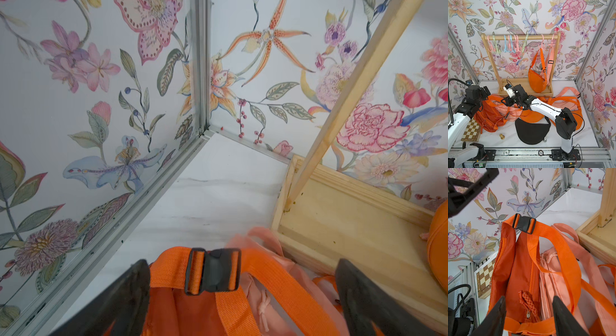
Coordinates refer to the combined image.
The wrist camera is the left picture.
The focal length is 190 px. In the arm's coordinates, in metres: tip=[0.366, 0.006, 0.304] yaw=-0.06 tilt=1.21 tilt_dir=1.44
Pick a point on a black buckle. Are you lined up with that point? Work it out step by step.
Black buckle: at (211, 270)
Going straight down, the gripper lands at: (220, 313)
Error right in the picture ≈ -0.014 m
Error up in the picture ≈ 0.031 m
Picture right, in the arm's axes = (cos(yaw), sin(yaw)) = (cos(-0.06), sin(-0.06)) = (0.998, -0.060)
Picture up, in the arm's axes = (-sin(yaw), cos(yaw)) = (0.060, 0.998)
Move = error right × picture right + error up × picture up = -0.014 × (0.998, -0.060) + 0.031 × (0.060, 0.998) = (-0.012, 0.032) m
New position = tip + move = (0.366, 0.006) + (-0.012, 0.032) = (0.354, 0.038) m
Distance to move = √((-0.012)² + 0.032²) = 0.034 m
Lined up (within 0.02 m)? 0.034 ≥ 0.02, so no
